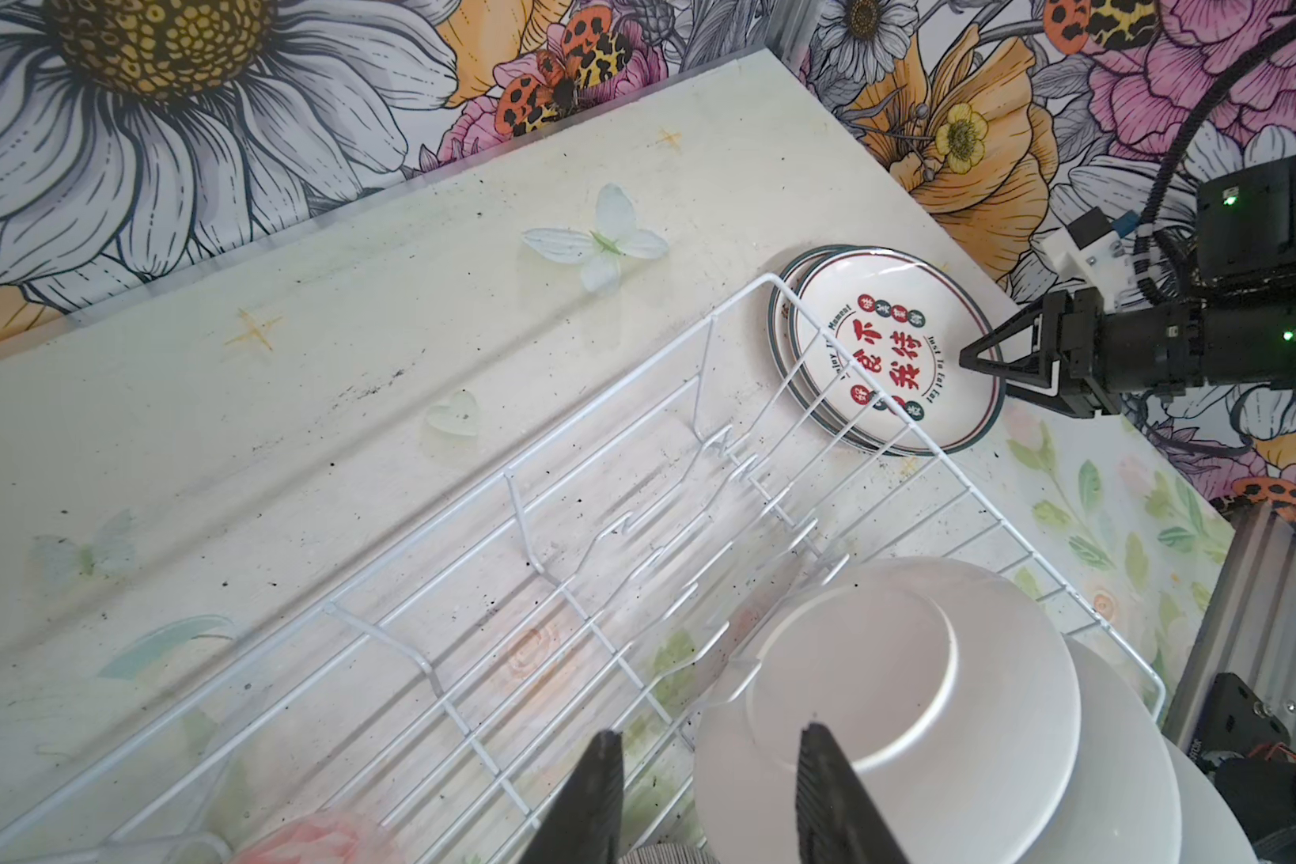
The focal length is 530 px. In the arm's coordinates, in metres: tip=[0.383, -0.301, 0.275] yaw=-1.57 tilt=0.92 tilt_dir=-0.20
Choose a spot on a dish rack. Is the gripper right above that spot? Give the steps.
Dish rack: at (418, 706)
Where the gripper would land: (603, 735)
Offset right in the image ≈ -0.104 m
Offset up in the image ≈ 0.015 m
Image right, in the arm's axes = (cos(yaw), sin(yaw)) = (cos(-1.57), sin(-1.57)) = (0.001, -1.000)
Image up, in the arm's axes = (-sin(yaw), cos(yaw)) = (1.000, 0.001)
Move = offset right × image right + offset up × image up = -0.104 × (0.001, -1.000) + 0.015 × (1.000, 0.001) = (0.015, 0.104) m
New position = tip + move = (0.383, -0.301) + (0.015, 0.104) = (0.398, -0.197) m
Length of the move = √(0.015² + 0.104²) = 0.105 m
Lined up (within 0.02 m)? 0.105 ≥ 0.02, so no
